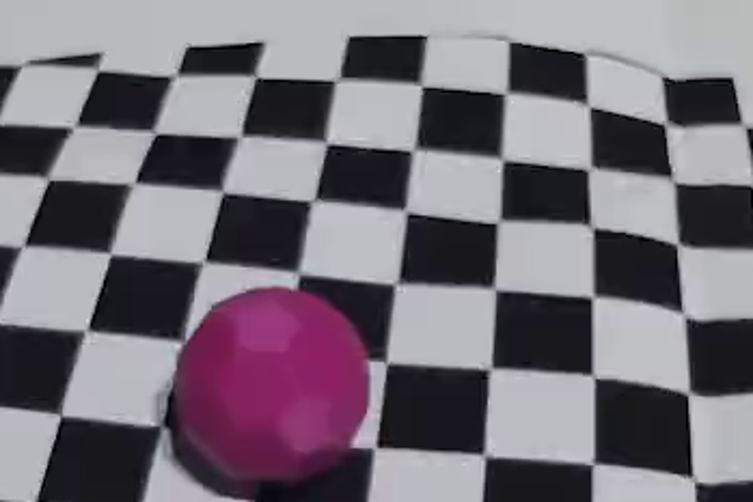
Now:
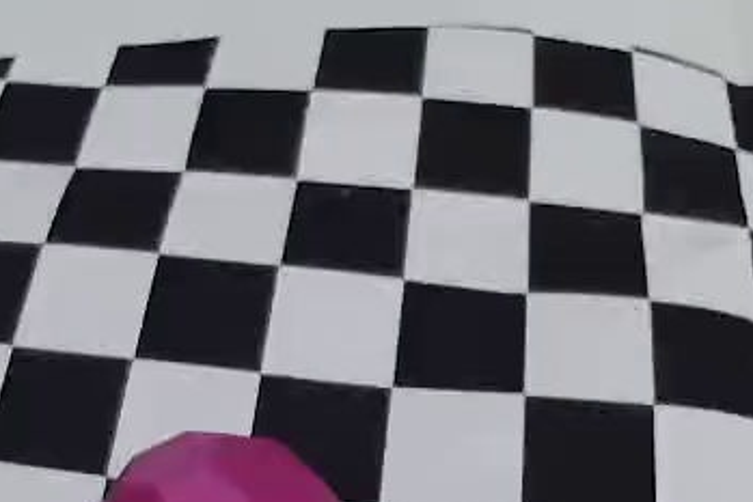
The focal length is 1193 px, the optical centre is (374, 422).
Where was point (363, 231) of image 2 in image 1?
[376, 179]
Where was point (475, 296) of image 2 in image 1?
[459, 224]
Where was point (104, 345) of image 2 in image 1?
[182, 254]
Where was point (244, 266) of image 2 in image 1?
[287, 201]
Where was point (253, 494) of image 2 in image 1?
[299, 318]
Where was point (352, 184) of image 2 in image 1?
[369, 147]
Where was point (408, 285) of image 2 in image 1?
[410, 216]
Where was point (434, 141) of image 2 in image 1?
[431, 117]
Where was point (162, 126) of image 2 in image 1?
[222, 104]
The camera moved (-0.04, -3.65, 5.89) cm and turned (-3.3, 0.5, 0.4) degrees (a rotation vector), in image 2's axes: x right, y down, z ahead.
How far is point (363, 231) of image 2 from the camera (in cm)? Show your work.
In image 1: (376, 179)
Lens distortion: small
Corrected for the turn = (376, 179) rotated by (3.3, -0.5, -0.4) degrees = (364, 107)
Shift in y = 107 − 231 = -124 px
Pixels from centre = 107 − 422 = -315 px
Depth = (focal length × move down − pixels from centre × move ahead) ÷ shift = (1193 × (-3.65) − (-315) × 5.89) ÷ (-124) = (-4354.45 − (-1855.35)) ÷ (-124) = -2499.1 ÷ (-124) = 20.2 cm
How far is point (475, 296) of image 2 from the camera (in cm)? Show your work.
In image 1: (459, 224)
Lens distortion: small
Corrected for the turn = (459, 224) rotated by (3.3, -0.5, -0.4) degrees = (448, 152)
Shift in y = 152 − 296 = -144 px
Pixels from centre = 152 − 422 = -270 px
Depth = (focal length × move down − pixels from centre × move ahead) ÷ shift = (1193 × (-3.65) − (-270) × 5.89) ÷ (-144) = (-4354.45 − (-1590.3)) ÷ (-144) = -2764.15 ÷ (-144) = 19.2 cm
